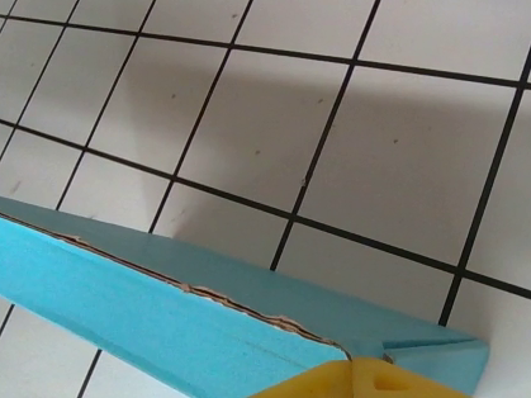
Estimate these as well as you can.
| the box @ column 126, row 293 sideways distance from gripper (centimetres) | left: 6 |
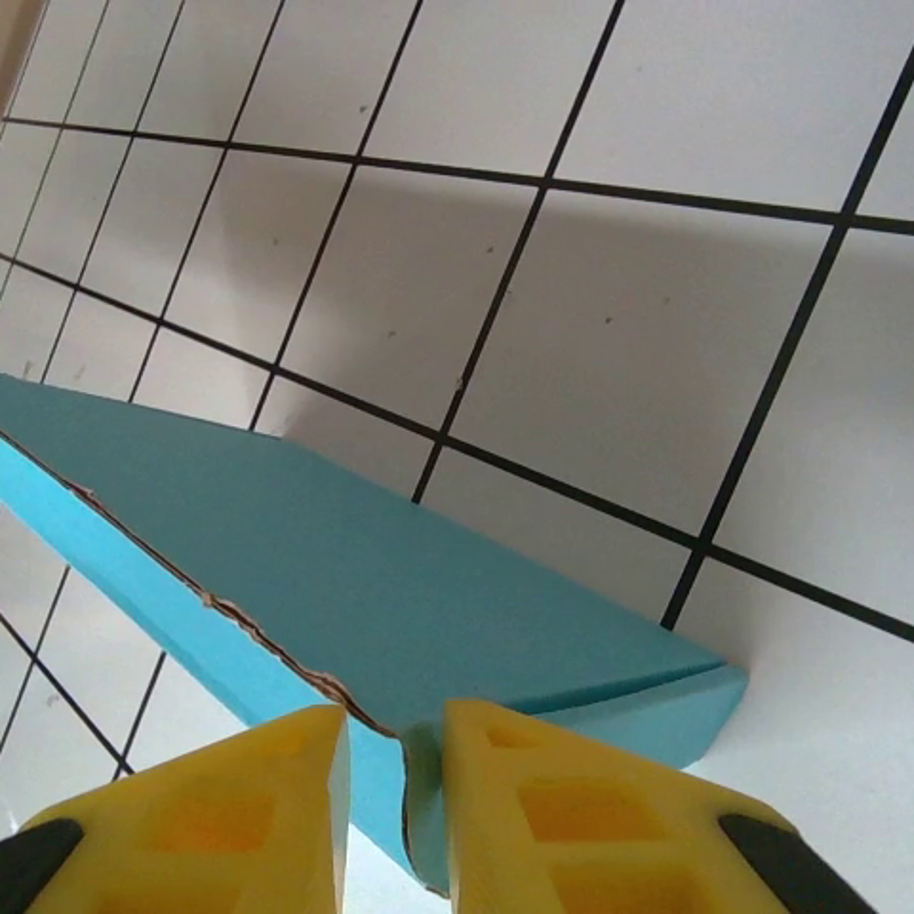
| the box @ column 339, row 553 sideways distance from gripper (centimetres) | left: 1 |
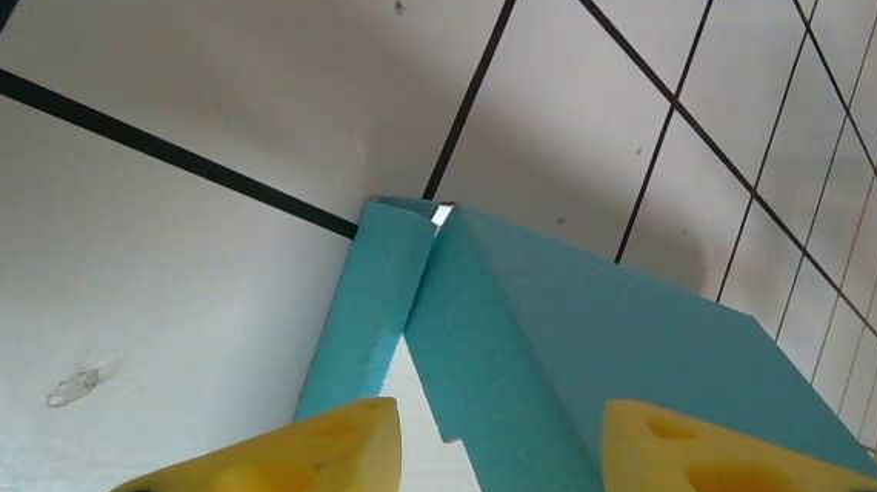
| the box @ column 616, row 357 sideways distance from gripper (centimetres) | right: 3 |
